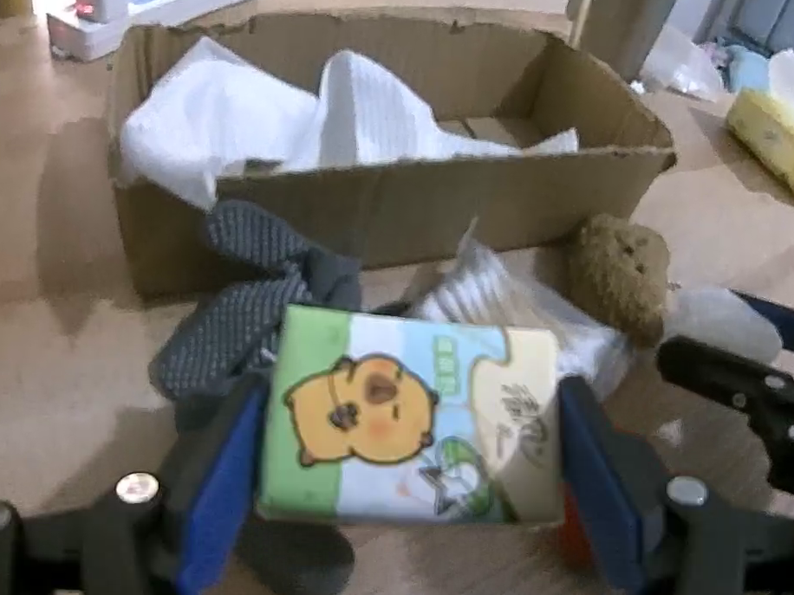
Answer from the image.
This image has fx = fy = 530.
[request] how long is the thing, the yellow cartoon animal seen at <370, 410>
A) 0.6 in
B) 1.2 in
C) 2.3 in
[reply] B
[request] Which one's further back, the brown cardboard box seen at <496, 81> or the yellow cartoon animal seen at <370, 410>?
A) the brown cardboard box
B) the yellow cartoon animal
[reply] A
